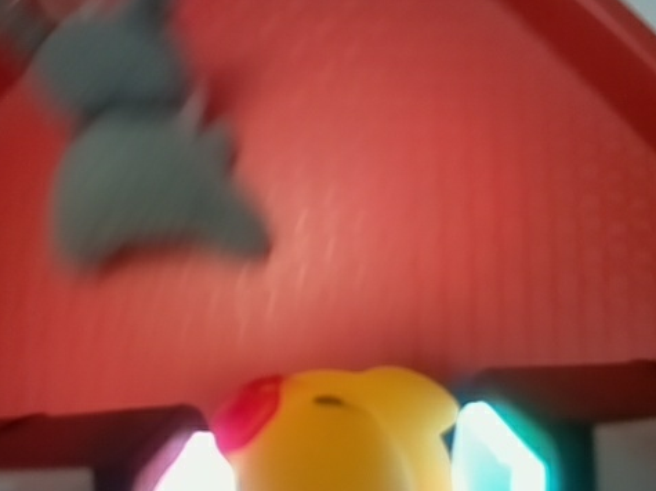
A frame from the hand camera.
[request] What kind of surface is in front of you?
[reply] It is a red, finely ridged surface with a raised edge, like a tray.
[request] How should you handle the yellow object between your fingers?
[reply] Hold it gently but steadily so that it isn't squashed or dropped.
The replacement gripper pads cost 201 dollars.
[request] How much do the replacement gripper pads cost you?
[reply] 201 dollars
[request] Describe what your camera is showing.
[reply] A blurry close-up shows a yellow object with a red part between my gripper's fingers, and a grey toy-like figure lying on a red surface.
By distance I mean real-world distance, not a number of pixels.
[request] I want to know how far the spot at pixel (22, 264) is from the spot at pixel (376, 309).
[reply] 10.4 centimeters.
[request] need distance the spot at pixel (235, 239) to the tray floor at pixel (474, 215)
[reply] 7.0 centimeters.
